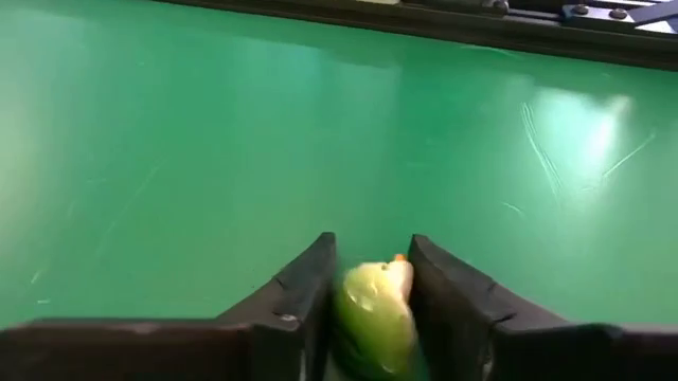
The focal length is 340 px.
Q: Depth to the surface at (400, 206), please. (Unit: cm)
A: 11.5 cm
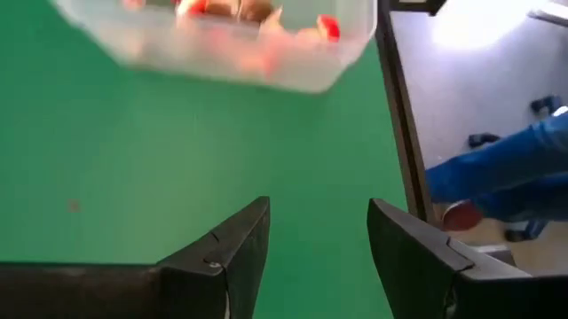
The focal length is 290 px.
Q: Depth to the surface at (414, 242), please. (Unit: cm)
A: 7.2 cm
